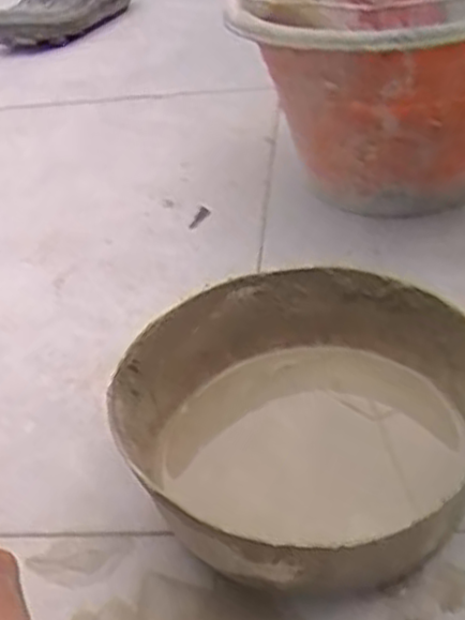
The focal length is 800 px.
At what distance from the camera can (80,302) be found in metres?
0.577

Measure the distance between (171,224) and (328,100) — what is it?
6.65 inches

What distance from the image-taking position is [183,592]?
379 mm

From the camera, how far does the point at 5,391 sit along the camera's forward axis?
51.3cm

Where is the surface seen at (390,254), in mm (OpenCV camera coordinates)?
(121, -43, 606)

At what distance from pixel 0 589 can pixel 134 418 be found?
4.78 inches

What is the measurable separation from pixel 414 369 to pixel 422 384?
0.011 m

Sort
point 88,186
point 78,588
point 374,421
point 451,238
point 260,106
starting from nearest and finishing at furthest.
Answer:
1. point 78,588
2. point 374,421
3. point 451,238
4. point 88,186
5. point 260,106

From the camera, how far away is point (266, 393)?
47.3cm

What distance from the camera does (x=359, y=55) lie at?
1.639 feet

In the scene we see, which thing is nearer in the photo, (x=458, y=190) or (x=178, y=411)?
(x=178, y=411)

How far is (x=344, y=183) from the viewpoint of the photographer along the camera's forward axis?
2.003 feet

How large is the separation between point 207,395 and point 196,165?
0.335 m

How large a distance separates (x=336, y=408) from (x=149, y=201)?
30.3cm

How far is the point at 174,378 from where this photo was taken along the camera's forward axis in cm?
43.8

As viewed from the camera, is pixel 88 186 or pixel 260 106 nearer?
pixel 88 186

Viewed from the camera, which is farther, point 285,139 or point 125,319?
point 285,139

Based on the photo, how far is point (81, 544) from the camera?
1.345 feet

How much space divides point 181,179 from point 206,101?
16.2 cm

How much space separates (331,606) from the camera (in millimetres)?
361

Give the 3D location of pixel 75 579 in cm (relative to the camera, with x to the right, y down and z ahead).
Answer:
(-7.7, 13.2, 39.4)

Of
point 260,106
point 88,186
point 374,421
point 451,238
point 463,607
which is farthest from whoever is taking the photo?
point 260,106

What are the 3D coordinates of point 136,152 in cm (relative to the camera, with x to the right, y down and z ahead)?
(-9.1, -15.0, 76.5)
